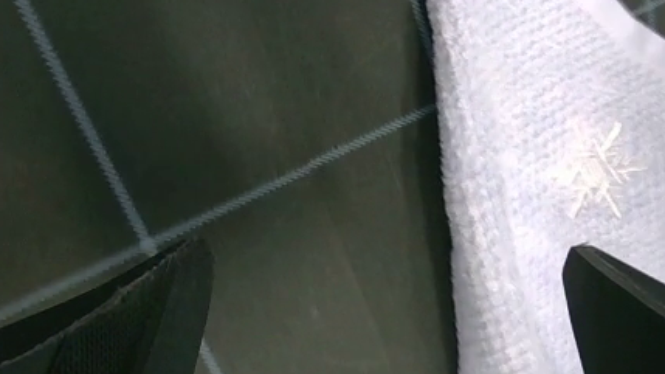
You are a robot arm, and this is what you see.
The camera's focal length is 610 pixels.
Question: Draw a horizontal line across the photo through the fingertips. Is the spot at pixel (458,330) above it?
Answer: No.

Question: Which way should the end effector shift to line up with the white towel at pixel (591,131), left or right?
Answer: Right, as far as I can tell.

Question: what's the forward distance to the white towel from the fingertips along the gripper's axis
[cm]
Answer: 9.3 cm ahead.

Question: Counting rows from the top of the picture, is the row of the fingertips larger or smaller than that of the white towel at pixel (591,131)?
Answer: The row number is larger for the fingertips.

